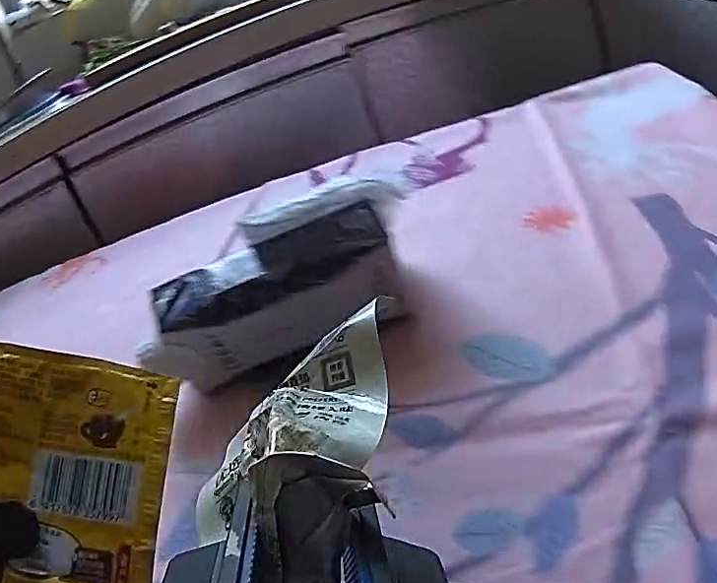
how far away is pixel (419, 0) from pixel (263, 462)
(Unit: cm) Best guess: 73.4 cm.
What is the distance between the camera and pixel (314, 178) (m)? Depth: 0.507 m.
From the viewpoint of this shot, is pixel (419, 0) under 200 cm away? Yes.
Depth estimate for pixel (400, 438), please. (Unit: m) Roughly 0.233 m from the viewpoint.
